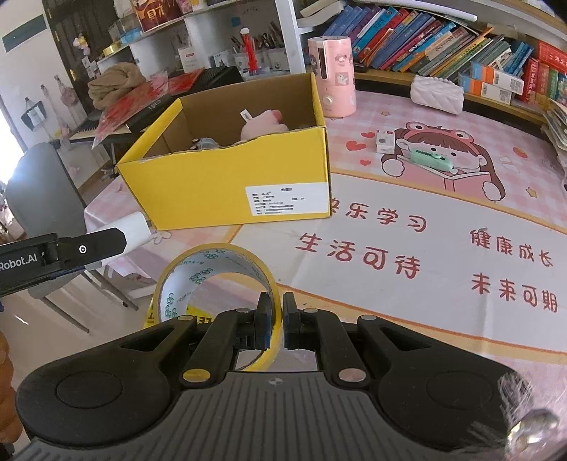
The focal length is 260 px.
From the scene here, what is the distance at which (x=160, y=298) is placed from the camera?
0.462ft

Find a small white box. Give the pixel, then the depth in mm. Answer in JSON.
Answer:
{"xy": [385, 141], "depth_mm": 370}

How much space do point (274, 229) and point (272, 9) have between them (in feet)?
3.013

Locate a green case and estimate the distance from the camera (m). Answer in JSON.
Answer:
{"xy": [431, 158], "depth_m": 0.327}

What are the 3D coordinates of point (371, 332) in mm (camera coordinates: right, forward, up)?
(31, 76, -31)

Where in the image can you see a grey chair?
[43, 188]

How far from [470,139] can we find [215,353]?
53.6cm

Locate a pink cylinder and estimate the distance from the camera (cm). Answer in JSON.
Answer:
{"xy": [335, 76], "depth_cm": 41.2}

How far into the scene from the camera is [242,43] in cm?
80.1

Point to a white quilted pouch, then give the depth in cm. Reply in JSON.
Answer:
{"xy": [438, 93], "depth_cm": 41.6}

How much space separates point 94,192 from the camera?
2044 mm

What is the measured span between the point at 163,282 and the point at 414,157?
1.204 feet

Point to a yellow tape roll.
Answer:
[213,280]

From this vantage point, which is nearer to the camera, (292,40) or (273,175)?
(273,175)

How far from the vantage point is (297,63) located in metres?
0.599

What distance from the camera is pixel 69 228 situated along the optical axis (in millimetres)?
966

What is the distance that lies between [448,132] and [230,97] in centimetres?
40.6

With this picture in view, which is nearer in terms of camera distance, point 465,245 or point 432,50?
point 465,245

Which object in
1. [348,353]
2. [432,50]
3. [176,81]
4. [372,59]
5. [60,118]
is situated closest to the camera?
[348,353]

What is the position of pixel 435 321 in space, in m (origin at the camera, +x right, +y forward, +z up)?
(0.147, 0.199, -0.078)

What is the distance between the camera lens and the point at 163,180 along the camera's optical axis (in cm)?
27.5

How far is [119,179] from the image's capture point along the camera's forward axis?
48.9 cm

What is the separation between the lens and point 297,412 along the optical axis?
0.146 feet
